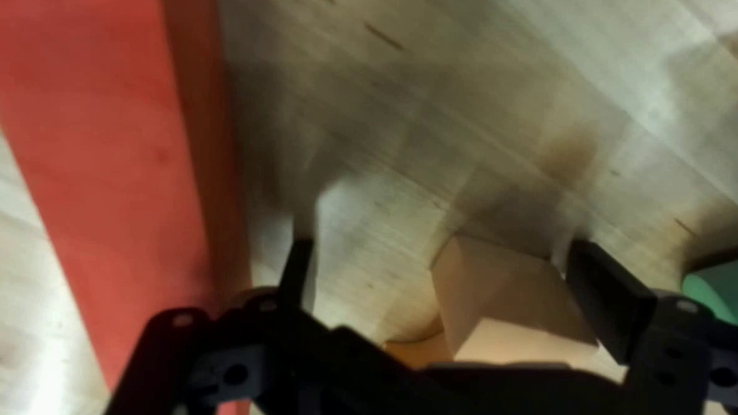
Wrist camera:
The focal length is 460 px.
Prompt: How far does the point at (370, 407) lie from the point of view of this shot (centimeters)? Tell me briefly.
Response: The estimated depth of the point at (370, 407) from the camera is 7.7 centimeters.

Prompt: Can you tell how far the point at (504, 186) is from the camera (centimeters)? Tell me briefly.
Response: In this image, the depth of the point at (504, 186) is roughly 14.3 centimeters.

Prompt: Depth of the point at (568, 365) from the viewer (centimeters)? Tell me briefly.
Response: The point at (568, 365) appears at a camera distance of 9.9 centimeters.

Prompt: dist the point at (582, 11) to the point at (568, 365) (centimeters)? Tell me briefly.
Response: distance from the point at (582, 11) to the point at (568, 365) is roughly 8.6 centimeters

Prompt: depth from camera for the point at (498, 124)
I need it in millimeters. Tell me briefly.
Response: The camera is separated from the point at (498, 124) by 132 millimeters.

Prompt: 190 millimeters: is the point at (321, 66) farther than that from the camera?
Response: No

